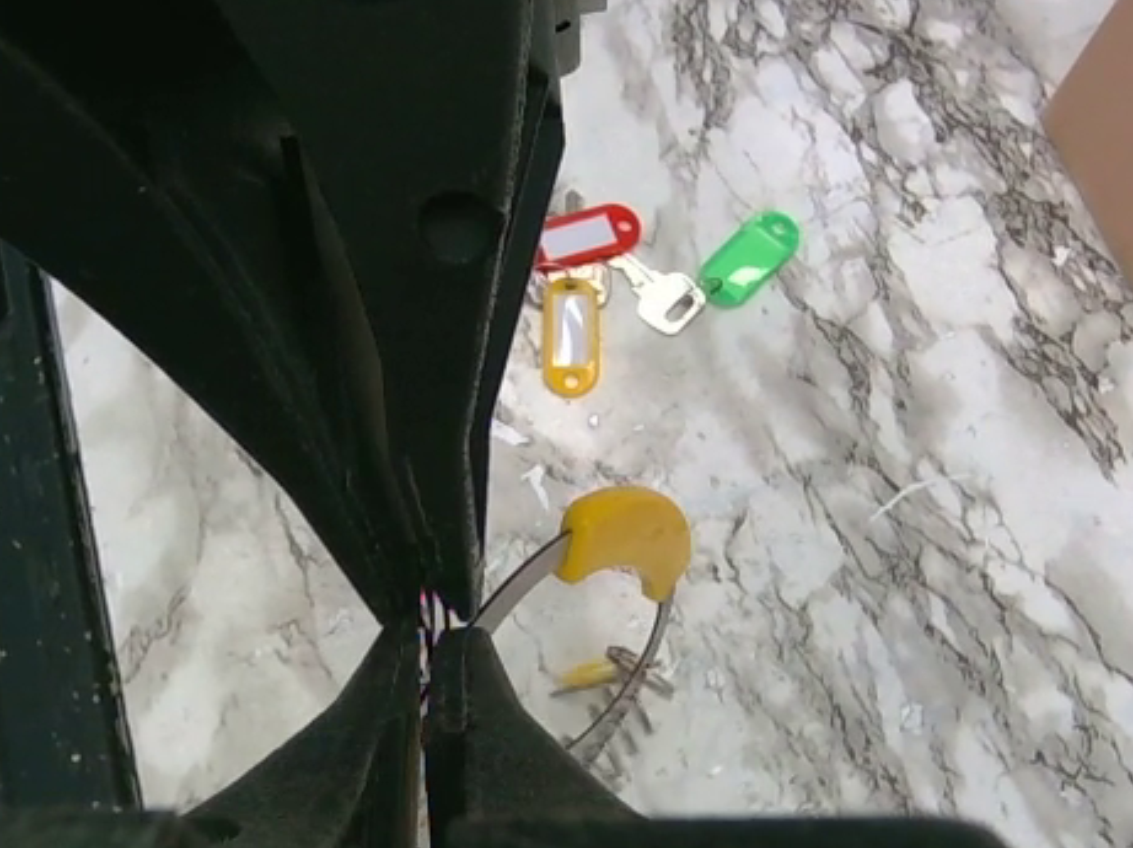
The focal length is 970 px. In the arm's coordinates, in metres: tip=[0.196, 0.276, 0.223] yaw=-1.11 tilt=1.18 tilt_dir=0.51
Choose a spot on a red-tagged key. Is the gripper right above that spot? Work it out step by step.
Red-tagged key: pixel (591, 234)
Spot straight below the gripper: (511, 742)
Gap right in the picture ≈ 0.037 m
Gap up in the picture ≈ 0.200 m
Picture right, in the arm's axes = (cos(yaw), sin(yaw)) = (cos(-1.11), sin(-1.11)) = (0.445, -0.896)
Picture up, in the arm's axes = (-sin(yaw), cos(yaw)) = (0.896, 0.445)
Move = gap right × picture right + gap up × picture up = 0.037 × (0.445, -0.896) + 0.200 × (0.896, 0.445) = (0.196, 0.056) m
Target = tip + move = (0.196, 0.276) + (0.196, 0.056) = (0.392, 0.332) m
Length of the move = √(0.196² + 0.056²) = 0.204 m
Lined up (within 0.02 m)? 0.204 ≥ 0.02, so no
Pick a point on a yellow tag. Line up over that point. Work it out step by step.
Yellow tag: pixel (568, 345)
Spot straight below the gripper: (511, 742)
Gap right in the picture ≈ 0.026 m
Gap up in the picture ≈ 0.151 m
Picture right, in the arm's axes = (cos(yaw), sin(yaw)) = (cos(-1.11), sin(-1.11)) = (0.445, -0.896)
Picture up, in the arm's axes = (-sin(yaw), cos(yaw)) = (0.896, 0.445)
Move = gap right × picture right + gap up × picture up = 0.026 × (0.445, -0.896) + 0.151 × (0.896, 0.445) = (0.147, 0.044) m
Target = tip + move = (0.196, 0.276) + (0.147, 0.044) = (0.343, 0.320) m
Length of the move = √(0.147² + 0.044²) = 0.153 m
Lined up already (within 0.02 m)? 0.153 ≥ 0.02, so no
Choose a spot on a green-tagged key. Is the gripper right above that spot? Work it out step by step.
Green-tagged key: pixel (760, 247)
Spot straight below the gripper: (511, 742)
Gap right in the picture ≈ 0.103 m
Gap up in the picture ≈ 0.190 m
Picture right, in the arm's axes = (cos(yaw), sin(yaw)) = (cos(-1.11), sin(-1.11)) = (0.445, -0.896)
Picture up, in the arm's axes = (-sin(yaw), cos(yaw)) = (0.896, 0.445)
Move = gap right × picture right + gap up × picture up = 0.103 × (0.445, -0.896) + 0.190 × (0.896, 0.445) = (0.216, -0.008) m
Target = tip + move = (0.196, 0.276) + (0.216, -0.008) = (0.412, 0.268) m
Length of the move = √(0.216² + (-0.008)²) = 0.216 m
Lined up (within 0.02 m)? 0.216 ≥ 0.02, so no
